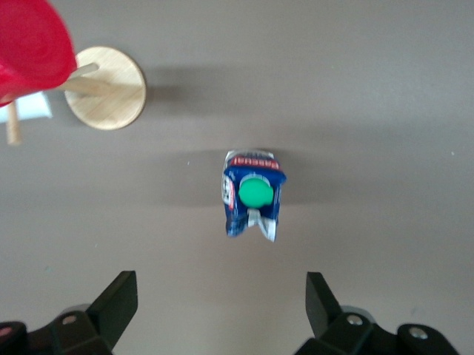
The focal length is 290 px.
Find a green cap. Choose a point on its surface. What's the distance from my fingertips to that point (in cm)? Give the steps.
Where the fingertips would meet: pixel (221, 289), depth ≈ 16.4 cm
Green cap: pixel (255, 192), depth ≈ 29.9 cm
Ahead = object depth - fingertip depth = 29.9 - 16.4 = 13.5 cm
Right of the fingertips ≈ 2.8 cm
Down from the fingertips ≈ -5.0 cm
Straight-line distance = sqrt(ahead^2 + right^2 + down^2) = sqrt(13.5^2 + 2.8^2 + (-5.0)^2) = 14.7 cm
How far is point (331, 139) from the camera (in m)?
0.48
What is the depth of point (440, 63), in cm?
45.1
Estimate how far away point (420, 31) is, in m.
0.44
